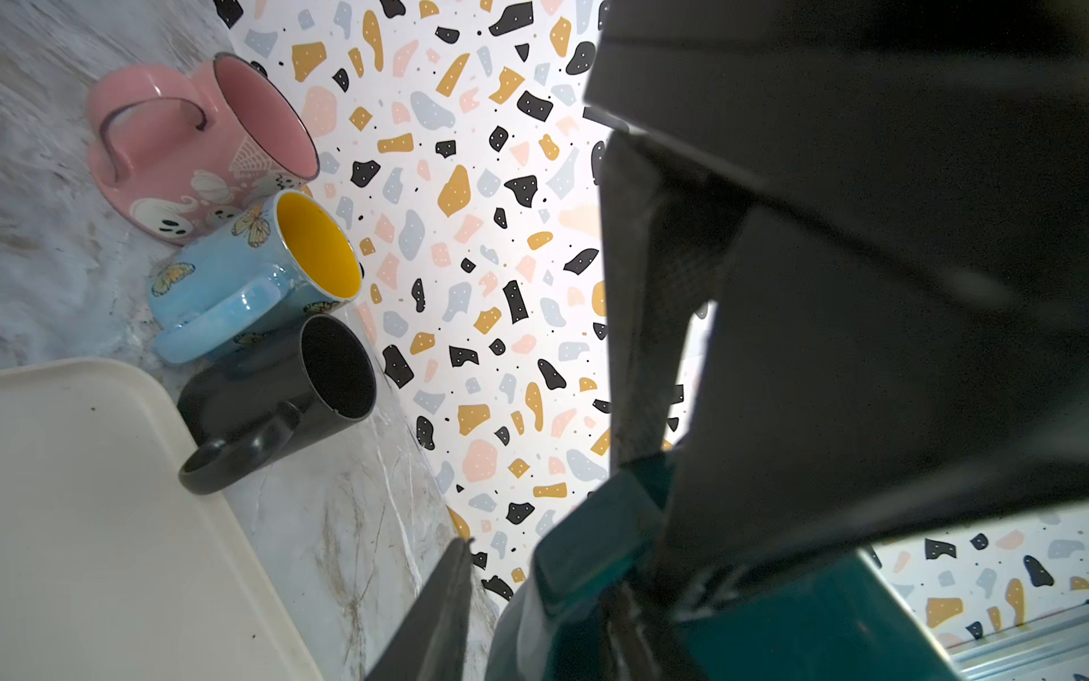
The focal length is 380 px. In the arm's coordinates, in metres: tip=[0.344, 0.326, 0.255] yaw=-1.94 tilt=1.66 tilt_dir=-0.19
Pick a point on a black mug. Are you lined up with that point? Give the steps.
Black mug: at (289, 391)
Where the gripper would land, going straight down: below the picture
Gap right in the picture ≈ -0.052 m
Gap up in the picture ≈ 0.150 m
Picture right, in the arm's axes = (cos(yaw), sin(yaw)) = (cos(-1.94), sin(-1.94)) = (-0.361, -0.933)
Picture up, in the arm's axes = (-sin(yaw), cos(yaw)) = (0.933, -0.361)
Move = gap right × picture right + gap up × picture up = -0.052 × (-0.361, -0.933) + 0.150 × (0.933, -0.361) = (0.159, -0.006) m
New position = tip + move = (0.344, 0.326) + (0.159, -0.006) = (0.503, 0.320) m
Distance to move = √(0.159² + (-0.006)²) = 0.159 m
Lined up (within 0.02 m)? 0.159 ≥ 0.02, so no
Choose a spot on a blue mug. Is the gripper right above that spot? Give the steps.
Blue mug: at (274, 268)
Where the gripper would land, going straight down: below the picture
Gap right in the picture ≈ -0.120 m
Gap up in the picture ≈ 0.172 m
Picture right, in the arm's axes = (cos(yaw), sin(yaw)) = (cos(-1.94), sin(-1.94)) = (-0.361, -0.933)
Picture up, in the arm's axes = (-sin(yaw), cos(yaw)) = (0.933, -0.361)
Move = gap right × picture right + gap up × picture up = -0.120 × (-0.361, -0.933) + 0.172 × (0.933, -0.361) = (0.204, 0.050) m
New position = tip + move = (0.344, 0.326) + (0.204, 0.050) = (0.548, 0.376) m
Distance to move = √(0.204² + 0.050²) = 0.210 m
Lined up (within 0.02 m)? 0.210 ≥ 0.02, so no
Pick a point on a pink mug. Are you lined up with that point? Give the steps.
Pink mug: at (202, 143)
Where the gripper would land, going straight down: below the picture
Gap right in the picture ≈ -0.208 m
Gap up in the picture ≈ 0.197 m
Picture right, in the arm's axes = (cos(yaw), sin(yaw)) = (cos(-1.94), sin(-1.94)) = (-0.361, -0.933)
Picture up, in the arm's axes = (-sin(yaw), cos(yaw)) = (0.933, -0.361)
Move = gap right × picture right + gap up × picture up = -0.208 × (-0.361, -0.933) + 0.197 × (0.933, -0.361) = (0.259, 0.123) m
New position = tip + move = (0.344, 0.326) + (0.259, 0.123) = (0.603, 0.449) m
Distance to move = √(0.259² + 0.123²) = 0.287 m
Lined up (within 0.02 m)? 0.287 ≥ 0.02, so no
